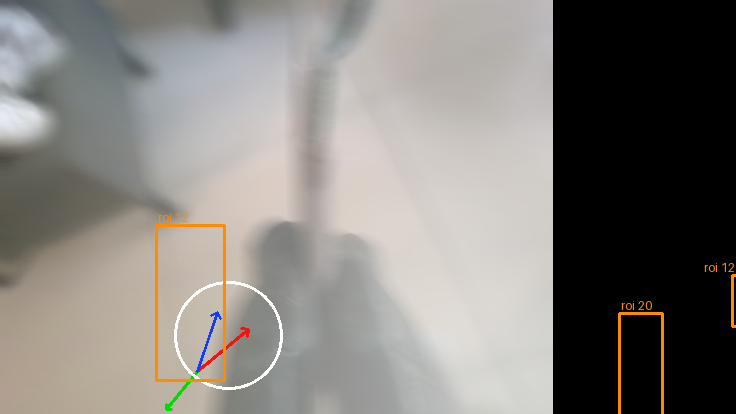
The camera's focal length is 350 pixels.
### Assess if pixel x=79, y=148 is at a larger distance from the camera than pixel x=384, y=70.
No.

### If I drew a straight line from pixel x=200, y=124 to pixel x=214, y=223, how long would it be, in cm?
27.2 centimetres.

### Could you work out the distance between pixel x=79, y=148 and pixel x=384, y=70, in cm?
67.5 centimetres.

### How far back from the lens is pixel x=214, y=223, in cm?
81.9 centimetres.

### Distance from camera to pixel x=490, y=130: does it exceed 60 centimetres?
Yes.

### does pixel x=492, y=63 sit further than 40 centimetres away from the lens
Yes.

